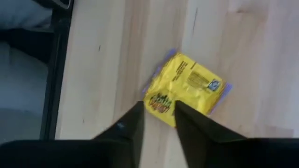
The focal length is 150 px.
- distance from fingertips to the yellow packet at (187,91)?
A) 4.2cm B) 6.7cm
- B) 6.7cm
